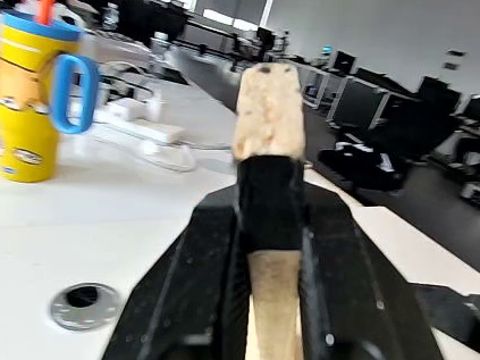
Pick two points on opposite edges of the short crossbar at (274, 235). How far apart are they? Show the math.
Actual size ~ 1.2 cm
Edges: (242, 235), (301, 235)
Size in the image = 301 - 242 = 59 px
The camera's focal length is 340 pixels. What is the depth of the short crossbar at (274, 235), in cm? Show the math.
Depth = focal length * actual size / size in the image = 340 * 1.2 / 59 = 6.9 cm
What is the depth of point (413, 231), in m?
0.711
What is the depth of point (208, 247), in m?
0.065
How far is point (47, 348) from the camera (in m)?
0.272
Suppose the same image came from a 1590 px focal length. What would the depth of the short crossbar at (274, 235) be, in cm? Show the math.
Depth = focal length * actual size / size in the image = 1590 * 1.2 / 59 = 32.3 cm
